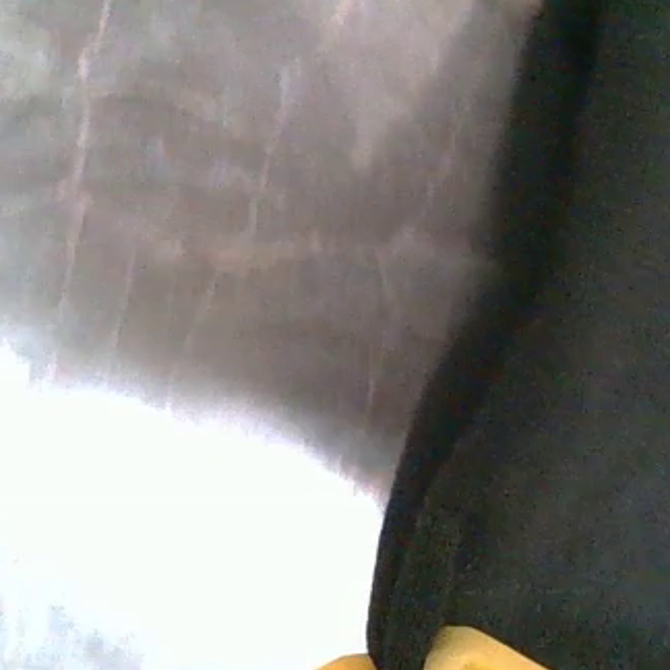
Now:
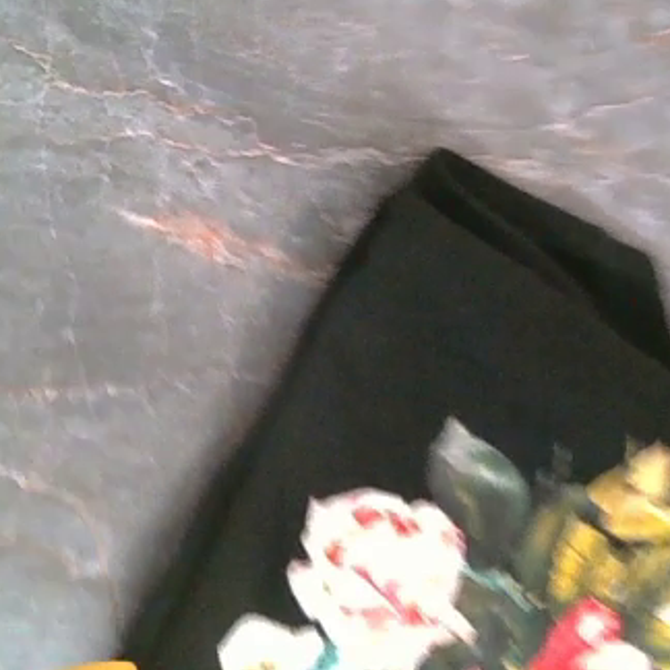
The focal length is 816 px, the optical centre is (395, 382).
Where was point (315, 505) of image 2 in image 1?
out of view
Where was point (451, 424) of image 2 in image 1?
out of view
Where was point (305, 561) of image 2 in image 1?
out of view
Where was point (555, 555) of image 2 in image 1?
out of view
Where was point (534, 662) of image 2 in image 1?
out of view
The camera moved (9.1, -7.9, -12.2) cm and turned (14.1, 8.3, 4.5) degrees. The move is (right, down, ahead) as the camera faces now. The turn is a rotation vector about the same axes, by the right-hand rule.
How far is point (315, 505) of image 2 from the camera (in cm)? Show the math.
Match in image 1: out of view, so can't triangulate
Estimated depth: about 22.9 cm
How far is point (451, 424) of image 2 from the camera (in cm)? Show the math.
Match in image 1: out of view, so can't triangulate
Estimated depth: about 23.3 cm
